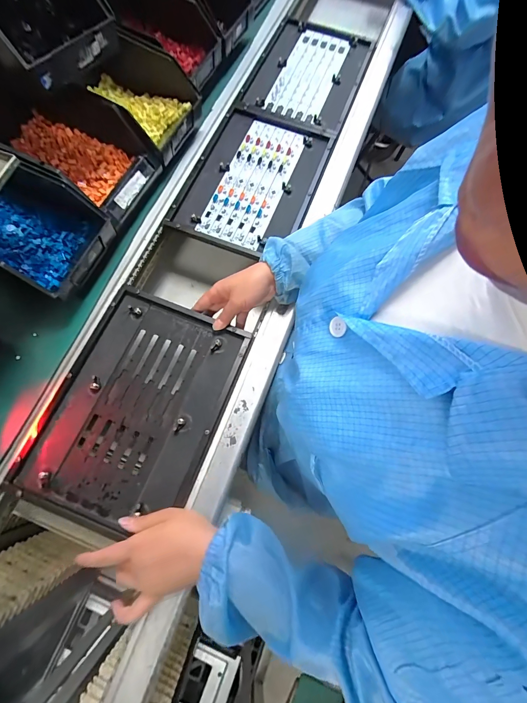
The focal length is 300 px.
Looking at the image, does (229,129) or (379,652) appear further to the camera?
(229,129)

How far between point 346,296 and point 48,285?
1.423 ft

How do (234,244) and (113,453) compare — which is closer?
(113,453)

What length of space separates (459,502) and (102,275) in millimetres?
549

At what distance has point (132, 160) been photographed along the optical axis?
531 mm

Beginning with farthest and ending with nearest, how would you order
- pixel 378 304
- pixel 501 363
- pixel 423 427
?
pixel 378 304, pixel 423 427, pixel 501 363

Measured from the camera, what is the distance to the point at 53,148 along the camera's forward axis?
0.54m

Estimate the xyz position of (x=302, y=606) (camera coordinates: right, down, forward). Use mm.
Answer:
(41, 269, 321)

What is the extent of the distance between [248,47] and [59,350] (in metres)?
0.80

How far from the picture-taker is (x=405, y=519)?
0.21 m

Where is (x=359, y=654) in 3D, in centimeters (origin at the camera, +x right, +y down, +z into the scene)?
(9.1, 28.5, 28.6)

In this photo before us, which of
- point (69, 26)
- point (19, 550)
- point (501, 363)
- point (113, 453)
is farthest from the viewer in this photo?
point (19, 550)

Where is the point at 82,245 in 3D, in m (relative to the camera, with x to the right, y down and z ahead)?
(-0.297, -0.174, 0.497)

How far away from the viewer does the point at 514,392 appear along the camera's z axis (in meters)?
0.16

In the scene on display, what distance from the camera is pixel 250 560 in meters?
0.36

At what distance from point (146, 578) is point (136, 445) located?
16.1 centimetres

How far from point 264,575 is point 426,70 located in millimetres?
1469

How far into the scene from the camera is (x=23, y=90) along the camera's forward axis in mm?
477

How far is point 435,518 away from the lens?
0.614ft

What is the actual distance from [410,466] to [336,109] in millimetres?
764

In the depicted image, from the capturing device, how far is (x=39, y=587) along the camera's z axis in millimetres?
632

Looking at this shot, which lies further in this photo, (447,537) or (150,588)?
(150,588)

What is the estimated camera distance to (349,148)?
0.65 metres
